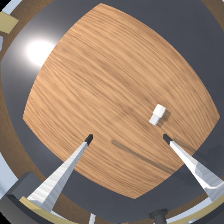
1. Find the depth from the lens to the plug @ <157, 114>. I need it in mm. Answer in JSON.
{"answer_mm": 139}
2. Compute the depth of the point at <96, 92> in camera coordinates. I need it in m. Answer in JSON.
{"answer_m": 0.155}
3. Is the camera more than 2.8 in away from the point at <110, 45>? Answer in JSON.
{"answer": true}
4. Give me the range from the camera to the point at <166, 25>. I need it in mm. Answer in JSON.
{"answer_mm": 115}
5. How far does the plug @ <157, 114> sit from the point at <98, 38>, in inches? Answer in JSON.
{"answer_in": 6.4}
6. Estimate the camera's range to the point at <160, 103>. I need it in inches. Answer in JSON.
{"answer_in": 5.8}
